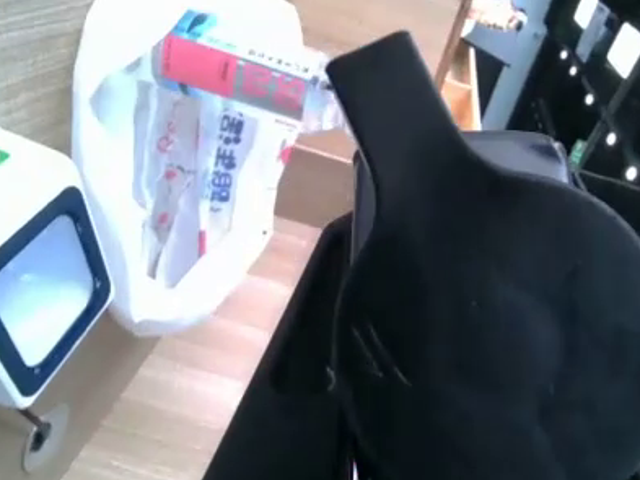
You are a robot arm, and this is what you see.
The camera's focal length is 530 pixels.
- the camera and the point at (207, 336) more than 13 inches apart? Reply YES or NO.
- YES
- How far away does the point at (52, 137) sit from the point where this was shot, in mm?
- Maybe 372 millimetres.
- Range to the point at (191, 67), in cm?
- That's 37.0 centimetres.
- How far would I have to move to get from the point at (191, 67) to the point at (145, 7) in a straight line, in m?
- Approximately 0.042 metres.
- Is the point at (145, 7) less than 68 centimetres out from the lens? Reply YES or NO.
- YES
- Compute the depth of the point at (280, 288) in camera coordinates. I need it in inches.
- Maybe 33.2 inches.
